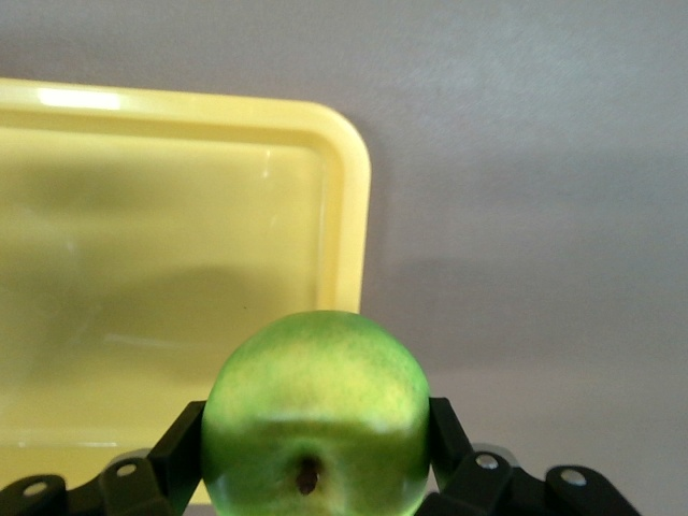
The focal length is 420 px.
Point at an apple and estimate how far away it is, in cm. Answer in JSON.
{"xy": [314, 427], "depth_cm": 12.1}
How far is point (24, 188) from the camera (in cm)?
23.6
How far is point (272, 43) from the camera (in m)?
0.23
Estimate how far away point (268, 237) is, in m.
0.25
